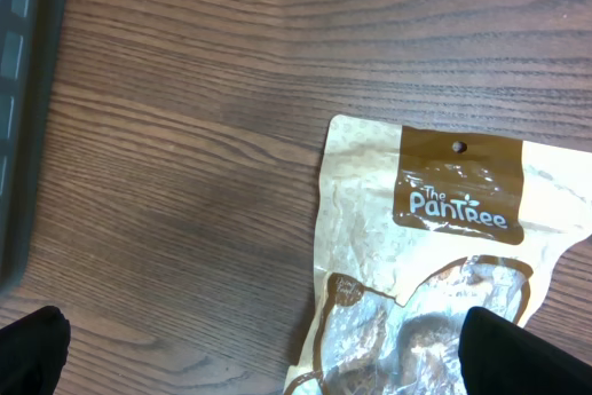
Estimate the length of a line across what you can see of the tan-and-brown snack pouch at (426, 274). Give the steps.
Actual span ~ 13.6 cm
Endpoints: (314, 255), (545, 294)
Span in the image = sqrt((545 - 314)**2 + (294 - 255)**2) = 234 px
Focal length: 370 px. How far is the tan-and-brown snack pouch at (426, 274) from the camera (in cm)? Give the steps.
Depth = focal length * actual span / span in the image = 370 * 13.6 / 234 = 21.5 cm
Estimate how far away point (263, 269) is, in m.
0.26
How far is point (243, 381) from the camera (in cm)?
26.4
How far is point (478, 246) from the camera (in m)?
0.20
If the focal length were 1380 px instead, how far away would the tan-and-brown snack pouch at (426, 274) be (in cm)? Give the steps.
Depth = focal length * actual span / span in the image = 1380 * 13.6 / 234 = 80.2 cm
